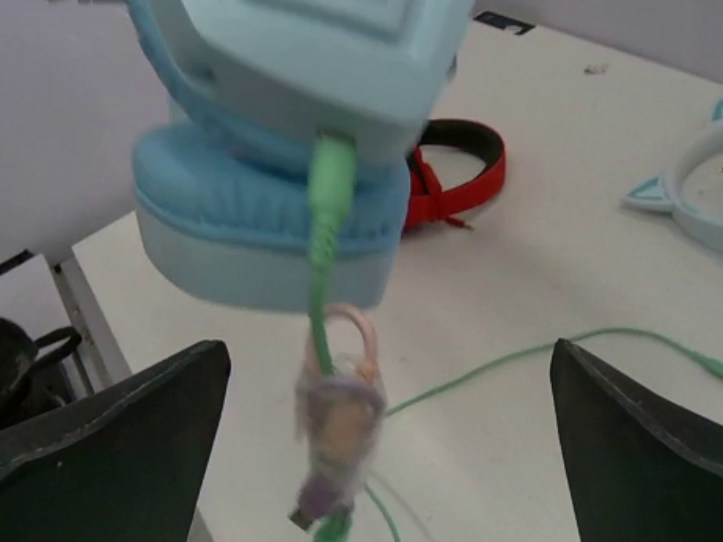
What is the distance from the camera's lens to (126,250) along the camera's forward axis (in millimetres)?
767

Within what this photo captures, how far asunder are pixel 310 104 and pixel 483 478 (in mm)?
365

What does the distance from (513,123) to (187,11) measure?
65.1cm

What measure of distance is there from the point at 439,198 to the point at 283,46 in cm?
46.8

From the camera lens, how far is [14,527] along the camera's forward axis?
0.072m

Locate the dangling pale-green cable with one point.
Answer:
(322, 217)

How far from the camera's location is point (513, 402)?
18.62 inches

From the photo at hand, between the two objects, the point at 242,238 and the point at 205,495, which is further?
the point at 205,495

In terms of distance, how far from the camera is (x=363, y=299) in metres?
0.192

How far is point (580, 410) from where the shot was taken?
0.405 feet

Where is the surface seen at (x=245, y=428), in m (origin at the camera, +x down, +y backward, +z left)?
(0.134, -0.531, 0.098)

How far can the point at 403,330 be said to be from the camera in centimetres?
55.7

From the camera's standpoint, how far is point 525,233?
59.8 centimetres

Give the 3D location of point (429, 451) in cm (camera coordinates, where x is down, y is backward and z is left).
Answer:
(13.9, -46.5, -5.3)

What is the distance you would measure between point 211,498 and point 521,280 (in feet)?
1.060

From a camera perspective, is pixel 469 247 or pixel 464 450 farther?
pixel 469 247

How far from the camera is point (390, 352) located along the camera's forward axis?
54.4 centimetres

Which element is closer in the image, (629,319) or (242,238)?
(242,238)
